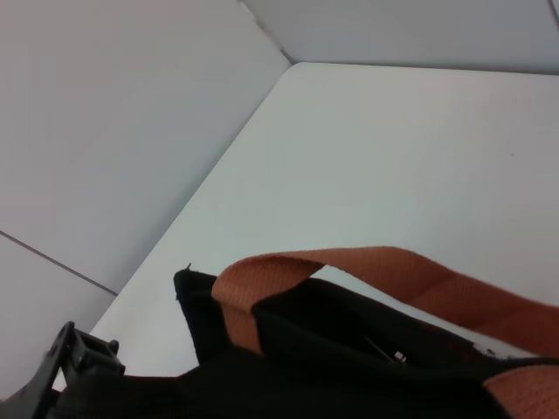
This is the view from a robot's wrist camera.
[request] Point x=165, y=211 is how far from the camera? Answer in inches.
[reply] I'd estimate 28.2 inches.
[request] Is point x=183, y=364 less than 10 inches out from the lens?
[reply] no
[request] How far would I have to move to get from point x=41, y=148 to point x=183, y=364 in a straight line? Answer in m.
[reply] Approximately 0.301 meters.
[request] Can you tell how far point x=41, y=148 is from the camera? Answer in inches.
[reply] Estimated at 24.3 inches.
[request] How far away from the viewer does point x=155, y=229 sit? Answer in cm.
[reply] Its depth is about 71.8 centimeters.
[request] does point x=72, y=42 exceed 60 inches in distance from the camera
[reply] no
